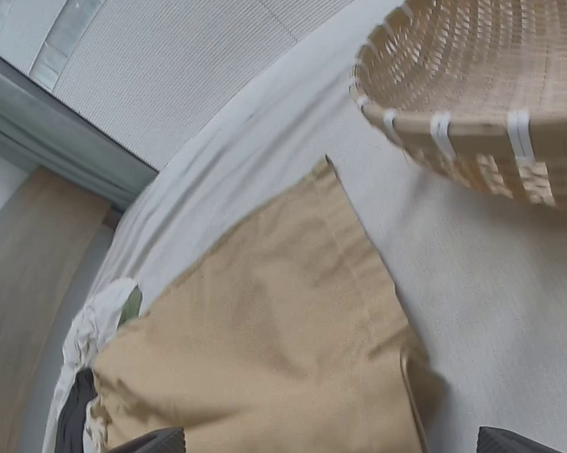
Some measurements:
Along the camera's viewing axis, pixel (x=100, y=129) is 1254 mm out.
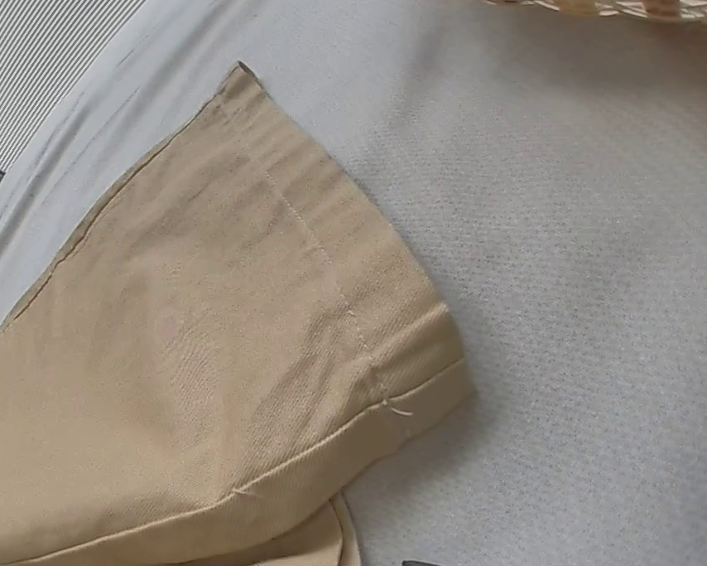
Along the camera's viewing axis, pixel (x=158, y=61) is 390 mm out.
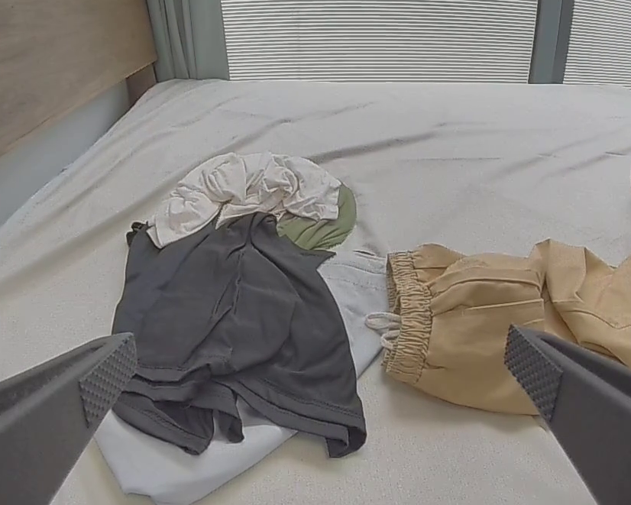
Along the camera's viewing axis, pixel (x=149, y=337) is 397 mm out.
